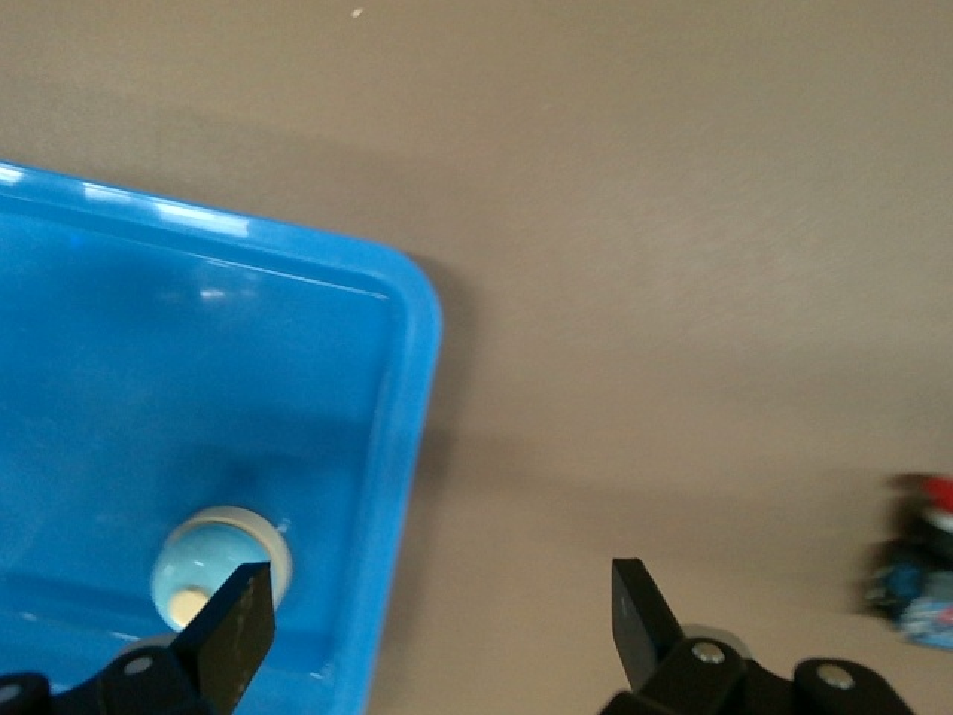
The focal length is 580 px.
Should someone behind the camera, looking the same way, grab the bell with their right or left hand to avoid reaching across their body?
left
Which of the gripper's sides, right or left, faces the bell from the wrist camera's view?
left
